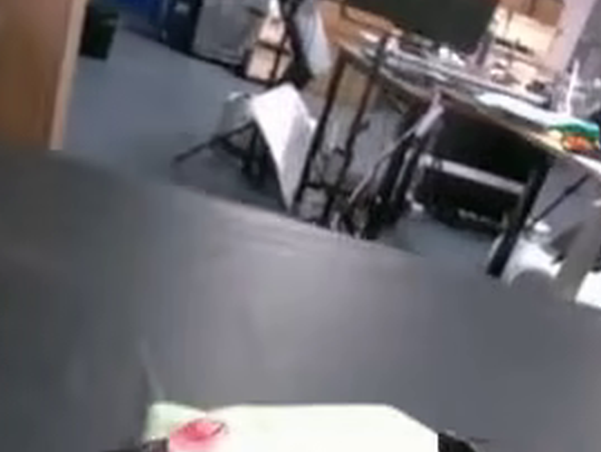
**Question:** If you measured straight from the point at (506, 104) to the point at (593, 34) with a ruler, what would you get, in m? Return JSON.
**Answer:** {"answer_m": 5.968}

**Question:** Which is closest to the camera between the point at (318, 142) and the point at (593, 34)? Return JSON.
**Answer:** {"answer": "point at (318, 142)"}

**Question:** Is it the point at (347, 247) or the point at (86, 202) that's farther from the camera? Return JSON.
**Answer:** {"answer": "point at (347, 247)"}

